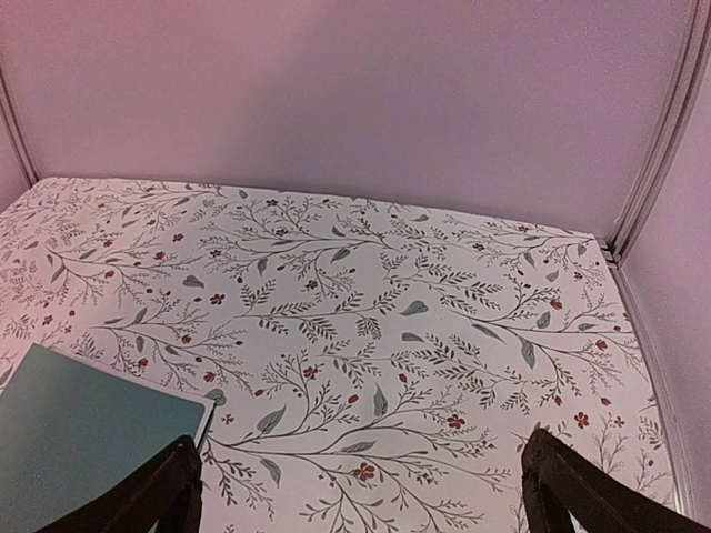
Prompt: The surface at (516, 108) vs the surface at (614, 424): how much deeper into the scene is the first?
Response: around 14.6 cm

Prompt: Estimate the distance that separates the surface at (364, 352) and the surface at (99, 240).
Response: around 42.9 cm

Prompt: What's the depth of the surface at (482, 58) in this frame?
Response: around 40.1 cm

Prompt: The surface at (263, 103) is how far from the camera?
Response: around 49.0 cm

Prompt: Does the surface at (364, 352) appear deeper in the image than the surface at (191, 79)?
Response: nope

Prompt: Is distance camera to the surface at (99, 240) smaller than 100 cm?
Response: yep

